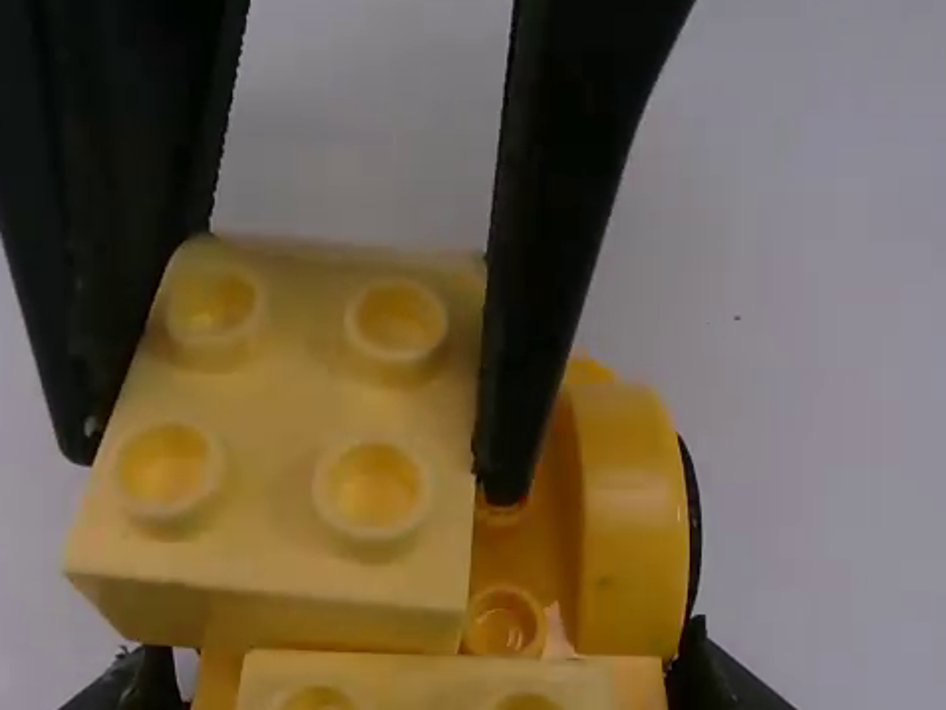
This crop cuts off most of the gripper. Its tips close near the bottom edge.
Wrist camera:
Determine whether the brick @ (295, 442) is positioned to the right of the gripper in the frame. no
